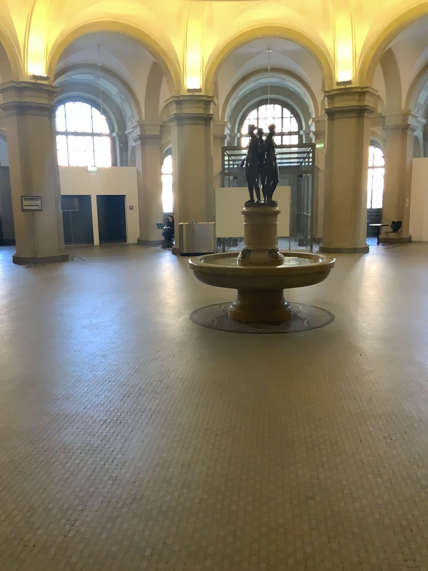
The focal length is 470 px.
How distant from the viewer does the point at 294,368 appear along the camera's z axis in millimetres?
4430

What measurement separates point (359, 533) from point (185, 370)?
2.41 m

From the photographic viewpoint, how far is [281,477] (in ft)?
8.70

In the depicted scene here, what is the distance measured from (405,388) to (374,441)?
106 cm

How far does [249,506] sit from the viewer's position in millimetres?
2402

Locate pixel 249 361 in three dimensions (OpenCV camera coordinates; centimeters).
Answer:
(36, 80, 462)

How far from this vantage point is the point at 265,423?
131 inches

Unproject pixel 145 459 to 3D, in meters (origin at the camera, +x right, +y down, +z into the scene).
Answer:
(-0.41, 1.09, 2.87)

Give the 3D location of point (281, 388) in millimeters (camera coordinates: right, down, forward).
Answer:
(567, 910, 3959)

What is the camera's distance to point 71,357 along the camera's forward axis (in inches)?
189

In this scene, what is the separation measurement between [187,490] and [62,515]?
640 mm

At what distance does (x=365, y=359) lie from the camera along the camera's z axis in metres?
4.64

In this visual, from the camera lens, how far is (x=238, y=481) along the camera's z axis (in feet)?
8.58

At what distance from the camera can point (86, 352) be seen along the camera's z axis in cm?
494

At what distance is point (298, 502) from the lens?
7.99 ft

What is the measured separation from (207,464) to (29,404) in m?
1.68

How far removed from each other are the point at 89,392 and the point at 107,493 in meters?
1.47
